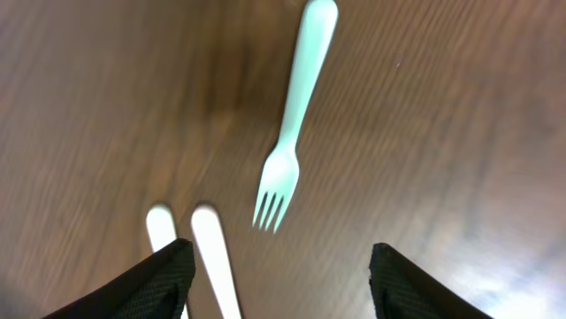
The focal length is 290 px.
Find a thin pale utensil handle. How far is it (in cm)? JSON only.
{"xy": [317, 34], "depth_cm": 18.9}
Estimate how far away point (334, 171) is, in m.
0.195
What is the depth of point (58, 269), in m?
0.255
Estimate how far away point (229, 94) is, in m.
0.209
